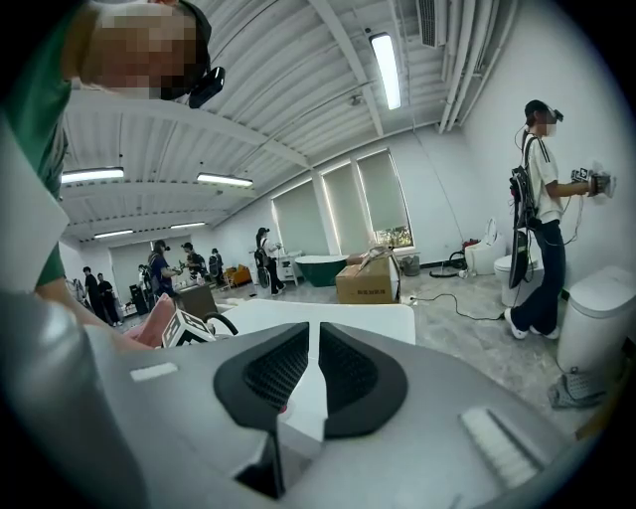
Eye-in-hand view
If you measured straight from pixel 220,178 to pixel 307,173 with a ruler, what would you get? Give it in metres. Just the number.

2.204

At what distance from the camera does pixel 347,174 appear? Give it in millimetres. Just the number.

3425

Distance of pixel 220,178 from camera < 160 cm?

no

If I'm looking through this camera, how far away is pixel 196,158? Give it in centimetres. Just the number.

223.2

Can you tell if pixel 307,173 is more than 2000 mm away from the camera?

yes

